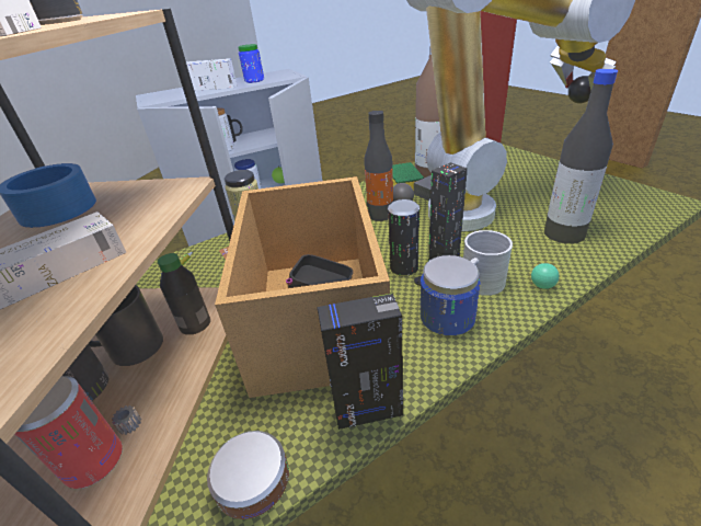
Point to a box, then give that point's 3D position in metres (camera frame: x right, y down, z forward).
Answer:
[447,209], at (0.162, -0.089, 0.678)

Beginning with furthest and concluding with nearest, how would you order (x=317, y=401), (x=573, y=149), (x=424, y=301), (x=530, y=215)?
(x=530, y=215) → (x=573, y=149) → (x=424, y=301) → (x=317, y=401)

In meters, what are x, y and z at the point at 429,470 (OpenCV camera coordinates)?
(0.263, 0.689, 1.346)

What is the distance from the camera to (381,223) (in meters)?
0.909

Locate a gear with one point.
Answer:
(126, 420)

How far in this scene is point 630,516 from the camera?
1.189m

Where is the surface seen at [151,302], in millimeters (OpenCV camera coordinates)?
(-355, 71, 725)

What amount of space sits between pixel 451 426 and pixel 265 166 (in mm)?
1297

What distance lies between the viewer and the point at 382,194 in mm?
877

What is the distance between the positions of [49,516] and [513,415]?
58.06 inches

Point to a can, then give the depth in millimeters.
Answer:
(249,475), 433 millimeters

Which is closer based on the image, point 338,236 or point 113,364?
point 113,364

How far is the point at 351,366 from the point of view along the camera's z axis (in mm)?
443

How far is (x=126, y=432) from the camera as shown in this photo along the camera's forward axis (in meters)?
0.511

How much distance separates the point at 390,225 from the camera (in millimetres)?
694

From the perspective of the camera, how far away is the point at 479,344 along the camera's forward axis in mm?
599

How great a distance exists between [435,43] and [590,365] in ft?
4.872

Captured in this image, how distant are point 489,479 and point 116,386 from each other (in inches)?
46.81

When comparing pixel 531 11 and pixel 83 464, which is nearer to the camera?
pixel 83 464

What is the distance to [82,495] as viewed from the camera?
0.453 meters
